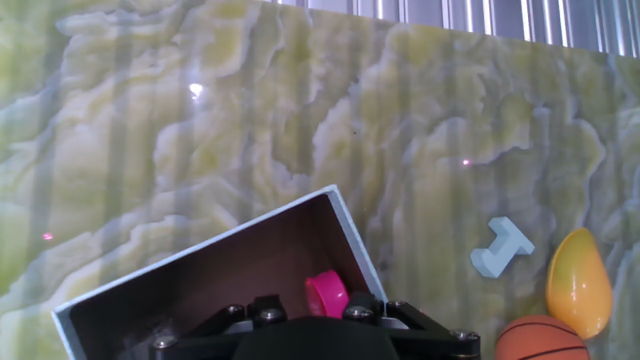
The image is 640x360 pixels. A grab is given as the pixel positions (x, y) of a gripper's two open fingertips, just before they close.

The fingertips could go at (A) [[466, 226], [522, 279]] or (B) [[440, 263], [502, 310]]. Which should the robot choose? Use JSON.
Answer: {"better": "A", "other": "misses"}

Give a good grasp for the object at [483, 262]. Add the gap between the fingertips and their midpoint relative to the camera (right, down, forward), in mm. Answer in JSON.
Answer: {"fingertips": [[474, 228], [509, 268]], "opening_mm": 40, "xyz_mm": [126, 54, 338]}

